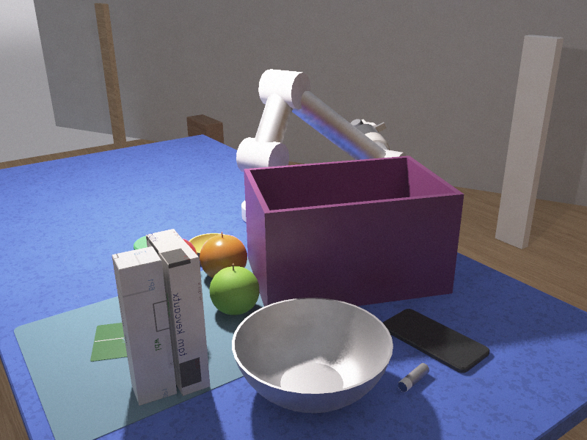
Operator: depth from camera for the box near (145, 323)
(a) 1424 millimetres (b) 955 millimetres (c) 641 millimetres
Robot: c
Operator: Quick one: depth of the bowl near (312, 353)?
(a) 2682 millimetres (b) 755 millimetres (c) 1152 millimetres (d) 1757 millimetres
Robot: b
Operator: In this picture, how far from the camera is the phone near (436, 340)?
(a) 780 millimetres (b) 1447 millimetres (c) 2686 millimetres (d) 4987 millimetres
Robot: a
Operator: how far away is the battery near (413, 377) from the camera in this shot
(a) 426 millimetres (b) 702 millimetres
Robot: b
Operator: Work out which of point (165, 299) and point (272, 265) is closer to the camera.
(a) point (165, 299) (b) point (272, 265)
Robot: a
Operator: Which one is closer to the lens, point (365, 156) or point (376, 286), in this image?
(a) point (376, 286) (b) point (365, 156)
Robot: a
